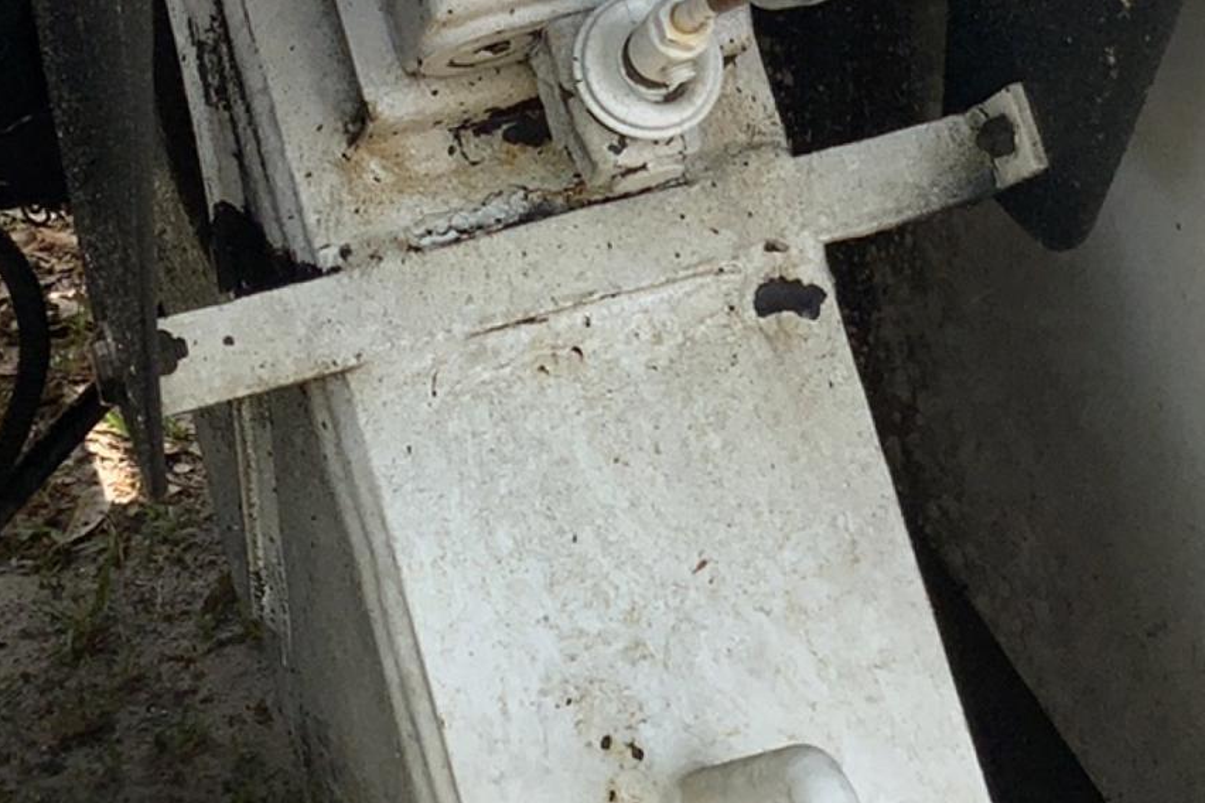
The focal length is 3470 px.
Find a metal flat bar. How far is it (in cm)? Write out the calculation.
Position in the image: (597, 255)
Edge pixels: (164, 365), (1038, 136)
Span in the image = √((1038 − 164)² + (365 − 136)²) = 904 px
Actual span ≈ 33.6 cm
Distance from the camera = focal length × actual span / span in the image = 3470 × 33.6 / 904 = 129.0 cm
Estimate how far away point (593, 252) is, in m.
1.29
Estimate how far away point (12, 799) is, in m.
1.79
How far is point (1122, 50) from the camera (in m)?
1.34
